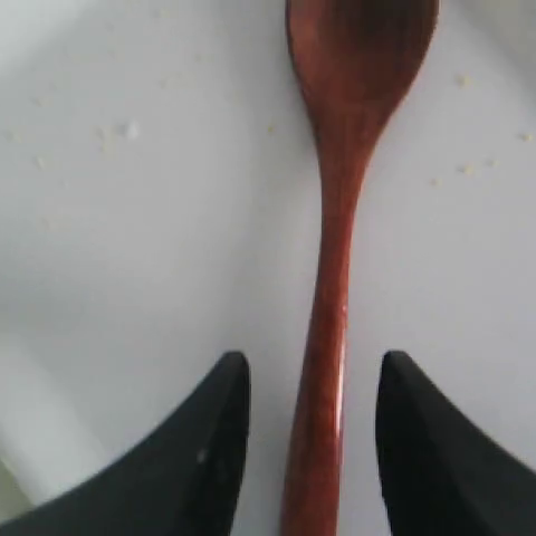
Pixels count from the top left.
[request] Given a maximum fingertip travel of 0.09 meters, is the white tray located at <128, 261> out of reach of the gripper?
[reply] no
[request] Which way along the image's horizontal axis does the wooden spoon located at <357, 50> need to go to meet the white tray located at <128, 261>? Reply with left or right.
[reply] left
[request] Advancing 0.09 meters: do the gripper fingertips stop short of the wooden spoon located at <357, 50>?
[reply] no
